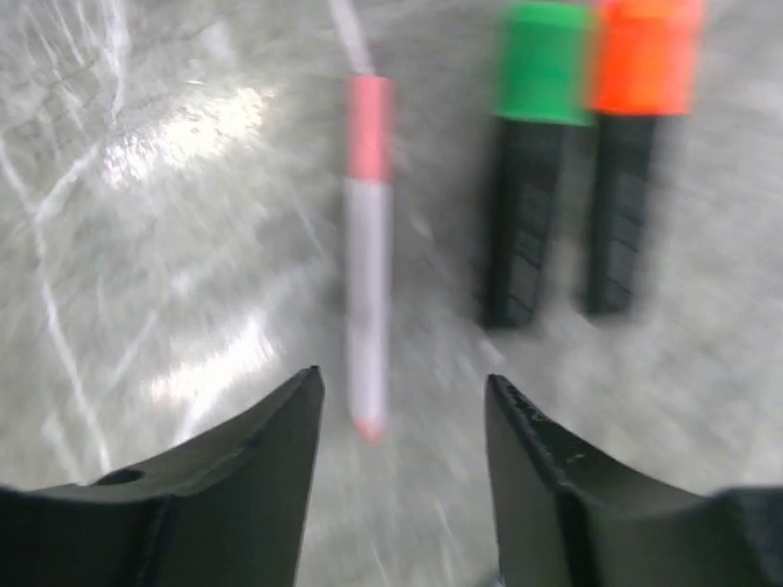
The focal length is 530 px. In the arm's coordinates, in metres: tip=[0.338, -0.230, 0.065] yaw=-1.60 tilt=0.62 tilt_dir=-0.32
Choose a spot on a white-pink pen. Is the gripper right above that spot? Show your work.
White-pink pen: at (369, 189)
Spot straight below the gripper: (386, 336)
Gap right in the picture ≈ -0.005 m
Gap up in the picture ≈ 0.051 m
Picture right, in the arm's axes = (cos(yaw), sin(yaw)) = (cos(-1.60), sin(-1.60)) = (-0.029, -1.000)
Picture up, in the arm's axes = (-sin(yaw), cos(yaw)) = (1.000, -0.029)
Move = gap right * picture right + gap up * picture up = -0.005 * (-0.029, -1.000) + 0.051 * (1.000, -0.029) = (0.051, 0.004) m
Target = tip + move = (0.338, -0.230) + (0.051, 0.004) = (0.389, -0.226) m
Distance to move = sqrt(0.051^2 + 0.004^2) = 0.051 m
Lined up (within 0.02 m)? 0.051 >= 0.02, so no
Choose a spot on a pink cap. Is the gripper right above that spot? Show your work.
Pink cap: at (369, 89)
Spot straight below the gripper: (386, 336)
Gap right in the picture ≈ -0.005 m
Gap up in the picture ≈ 0.081 m
Picture right, in the arm's axes = (cos(yaw), sin(yaw)) = (cos(-1.60), sin(-1.60)) = (-0.029, -1.000)
Picture up, in the arm's axes = (-sin(yaw), cos(yaw)) = (1.000, -0.029)
Move = gap right * picture right + gap up * picture up = -0.005 * (-0.029, -1.000) + 0.081 * (1.000, -0.029) = (0.081, 0.003) m
Target = tip + move = (0.338, -0.230) + (0.081, 0.003) = (0.419, -0.227) m
Distance to move = sqrt(0.081^2 + 0.003^2) = 0.081 m
Lined up (within 0.02 m)? 0.081 >= 0.02, so no
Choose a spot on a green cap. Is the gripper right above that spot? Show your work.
Green cap: at (546, 35)
Spot straight below the gripper: (386, 336)
Gap right in the picture ≈ 0.045 m
Gap up in the picture ≈ 0.095 m
Picture right, in the arm's axes = (cos(yaw), sin(yaw)) = (cos(-1.60), sin(-1.60)) = (-0.029, -1.000)
Picture up, in the arm's axes = (-sin(yaw), cos(yaw)) = (1.000, -0.029)
Move = gap right * picture right + gap up * picture up = 0.045 * (-0.029, -1.000) + 0.095 * (1.000, -0.029) = (0.094, -0.048) m
Target = tip + move = (0.338, -0.230) + (0.094, -0.048) = (0.432, -0.278) m
Distance to move = sqrt(0.094^2 + (-0.048)^2) = 0.106 m
Lined up (within 0.02 m)? 0.106 >= 0.02, so no
